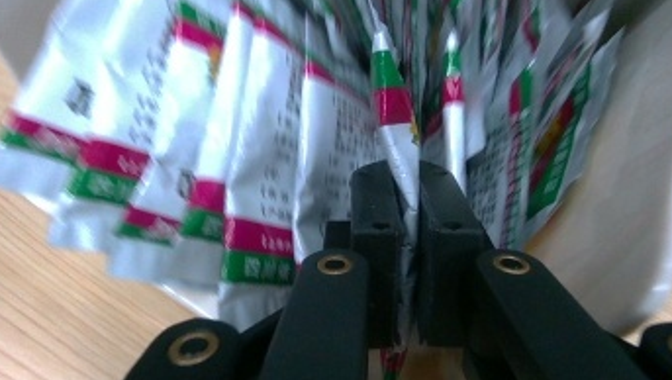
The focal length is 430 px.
Query: Pixel (187, 239) or pixel (100, 318): which one is nearer the camera?
Result: pixel (187, 239)
Query: Can you tell me which is farther away, pixel (332, 341) or pixel (71, 187)?
Result: pixel (71, 187)
Query: Is it pixel (6, 294) or pixel (422, 245) that's farther from the camera?
Result: pixel (6, 294)
Query: For this image, determine the depth of pixel (441, 187). Measure in meters. Digits only.
Result: 0.091
Query: Give me the direct distance from pixel (187, 239) to pixel (422, 245). Measure in meters. Digits only.
Result: 0.051
